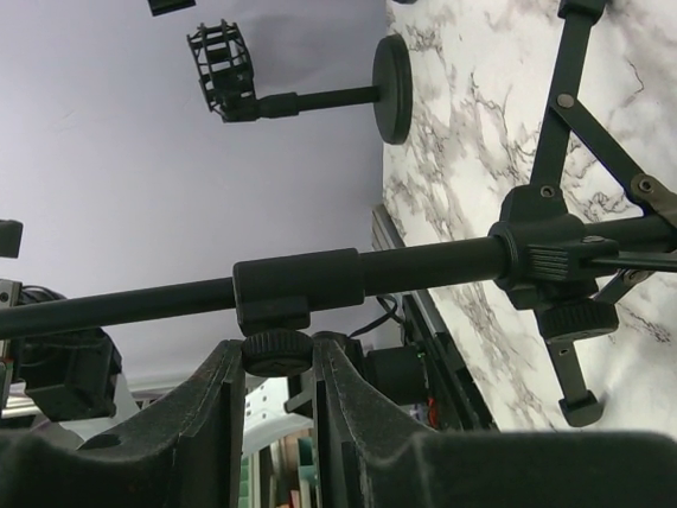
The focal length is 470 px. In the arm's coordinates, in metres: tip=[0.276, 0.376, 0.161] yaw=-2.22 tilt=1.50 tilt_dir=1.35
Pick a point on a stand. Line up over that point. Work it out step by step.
Stand: at (219, 50)
Spot straight below the gripper: (559, 324)
Offset right in the picture: about -0.349 m
Offset up in the picture: about -0.245 m (as if seen from straight overhead; perspective puts the point's pixel above the landing spot)
Picture right, in the arm's axes = (cos(yaw), sin(yaw)) = (cos(-2.22), sin(-2.22)) = (-0.605, -0.797)
Picture up, in the arm's axes = (-sin(yaw), cos(yaw)) = (0.797, -0.605)
Move = offset right * picture right + offset up * picture up = -0.349 * (-0.605, -0.797) + (-0.245) * (0.797, -0.605) = (0.016, 0.426) m
Goal = tip + move = (0.276, 0.376) + (0.016, 0.426) = (0.292, 0.802) m
Length of the move = sqrt(0.016^2 + 0.426^2) = 0.426 m
Lined up before moving (within 0.02 m)? 0.426 >= 0.02, so no
